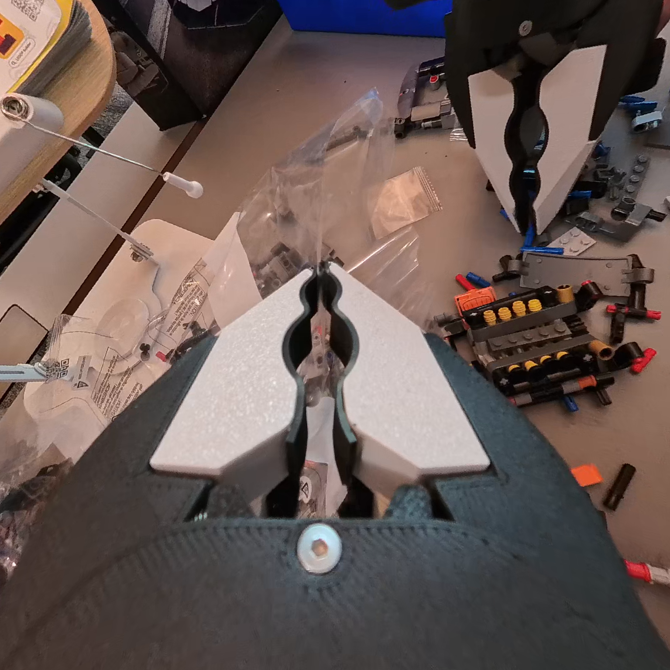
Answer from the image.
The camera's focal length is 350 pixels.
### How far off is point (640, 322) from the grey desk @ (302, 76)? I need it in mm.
~390 mm

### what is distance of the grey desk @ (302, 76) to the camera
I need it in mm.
~371 mm

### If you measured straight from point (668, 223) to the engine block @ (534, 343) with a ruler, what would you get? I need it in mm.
~120 mm

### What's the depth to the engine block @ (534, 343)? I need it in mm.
~197 mm

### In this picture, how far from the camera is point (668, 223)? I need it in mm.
~216 mm

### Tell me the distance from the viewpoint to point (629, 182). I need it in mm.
~227 mm

